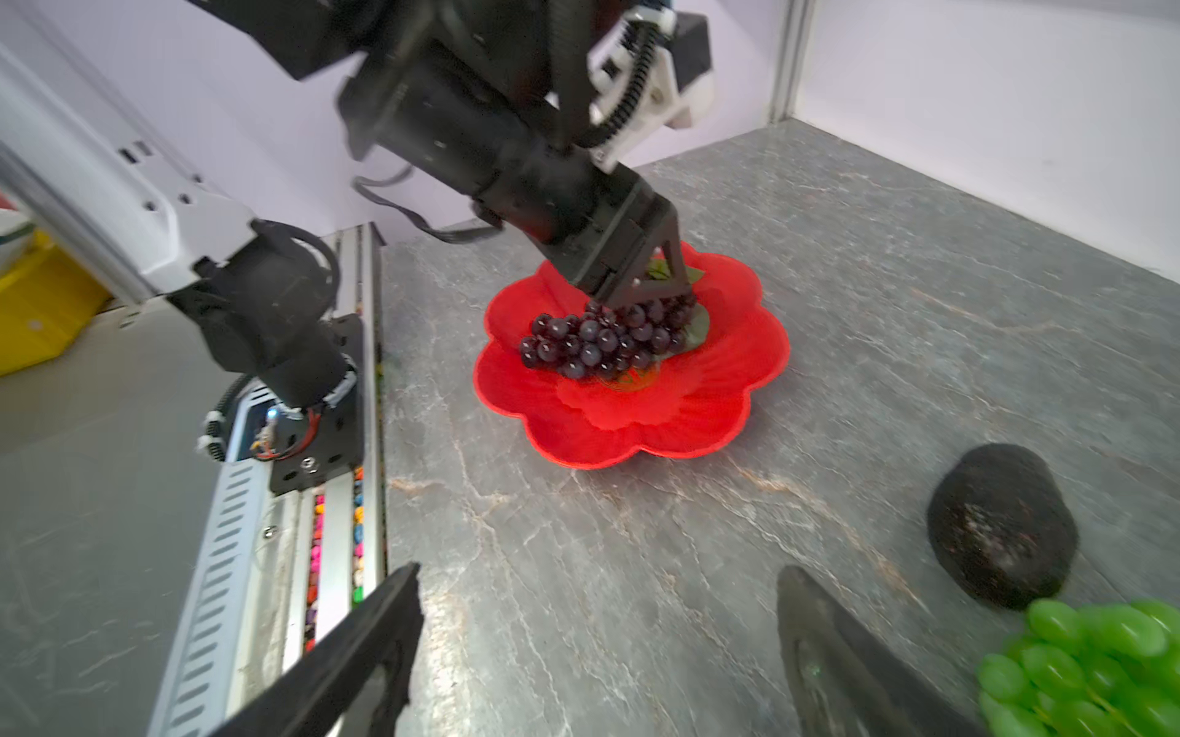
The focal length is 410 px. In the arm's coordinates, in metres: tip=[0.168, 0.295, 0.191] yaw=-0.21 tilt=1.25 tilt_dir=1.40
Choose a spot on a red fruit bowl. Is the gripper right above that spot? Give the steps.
Red fruit bowl: pixel (673, 416)
Going straight down, the gripper lands at: (631, 706)
Error right in the picture ≈ 0.047 m
Error up in the picture ≈ 0.173 m
Picture right, in the arm's axes = (cos(yaw), sin(yaw)) = (cos(-0.21), sin(-0.21)) = (0.978, -0.208)
Picture up, in the arm's axes = (-sin(yaw), cos(yaw)) = (0.208, 0.978)
Move = error right × picture right + error up × picture up = 0.047 × (0.978, -0.208) + 0.173 × (0.208, 0.978) = (0.082, 0.159) m
New position = tip + move = (0.168, 0.295) + (0.082, 0.159) = (0.250, 0.454) m
Length of the move = √(0.082² + 0.159²) = 0.179 m
Lined up (within 0.02 m)? 0.179 ≥ 0.02, so no
